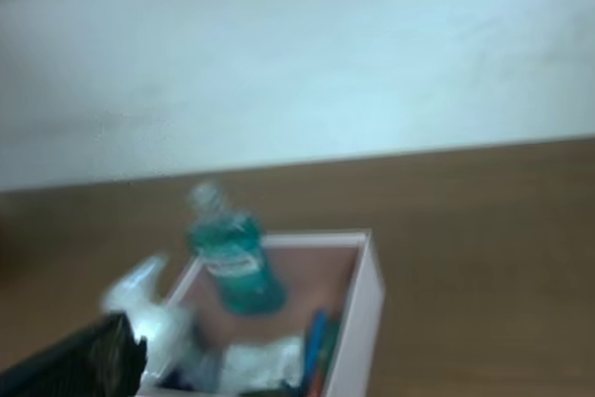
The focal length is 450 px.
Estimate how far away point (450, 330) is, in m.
0.460
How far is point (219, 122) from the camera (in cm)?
80.1
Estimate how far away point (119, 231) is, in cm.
75.2
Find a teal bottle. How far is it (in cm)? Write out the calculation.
Pixel: (224, 234)
Edge pixels: (203, 262), (261, 239)
Size in the image = sqrt((261 - 203)**2 + (262 - 239)**2) = 62 px
Physical size ~ 6.8 cm
Depth = focal length * physical size / size in the image = 450 * 6.8 / 62 = 49.4 cm
